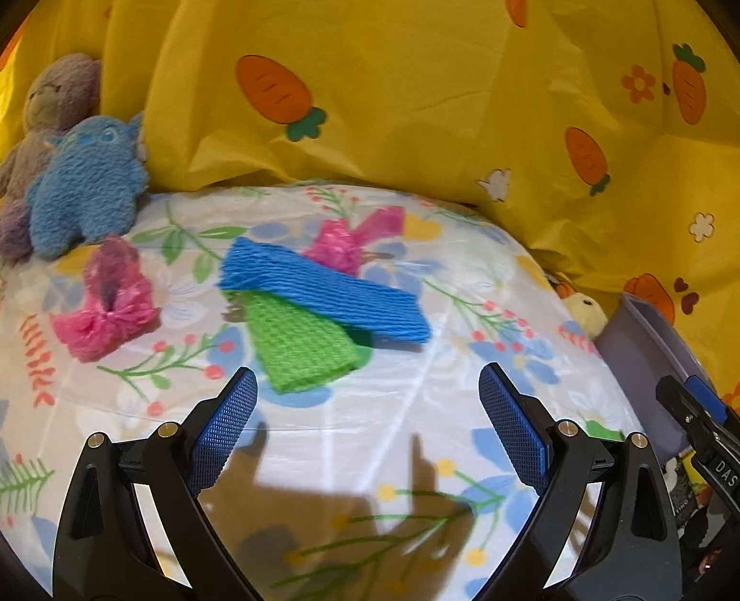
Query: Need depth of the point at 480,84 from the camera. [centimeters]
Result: 26.1 cm
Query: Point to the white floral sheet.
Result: 420,417
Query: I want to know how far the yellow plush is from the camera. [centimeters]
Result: 41.0 cm
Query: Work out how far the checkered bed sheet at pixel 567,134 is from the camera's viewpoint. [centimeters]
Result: Can't see any checkered bed sheet
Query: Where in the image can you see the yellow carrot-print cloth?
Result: 443,107
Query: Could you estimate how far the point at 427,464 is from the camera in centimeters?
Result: 16.5 cm
